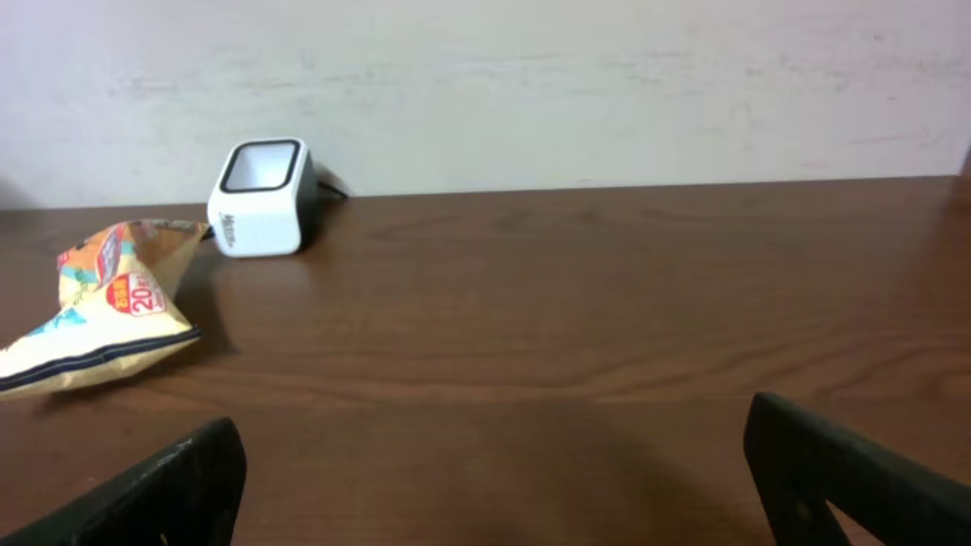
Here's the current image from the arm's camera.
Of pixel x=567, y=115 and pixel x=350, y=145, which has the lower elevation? pixel x=350, y=145
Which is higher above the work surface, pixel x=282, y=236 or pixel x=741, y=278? pixel x=282, y=236
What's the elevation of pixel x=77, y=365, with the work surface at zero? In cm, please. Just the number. 4.2
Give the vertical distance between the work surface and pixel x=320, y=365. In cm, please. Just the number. 0.0
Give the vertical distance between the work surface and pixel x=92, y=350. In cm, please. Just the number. 4.8
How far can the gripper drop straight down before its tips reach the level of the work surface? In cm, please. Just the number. 15.9
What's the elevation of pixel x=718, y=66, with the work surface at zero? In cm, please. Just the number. 13.5
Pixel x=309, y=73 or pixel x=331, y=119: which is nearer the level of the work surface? pixel x=331, y=119
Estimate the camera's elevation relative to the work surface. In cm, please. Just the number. 23.9
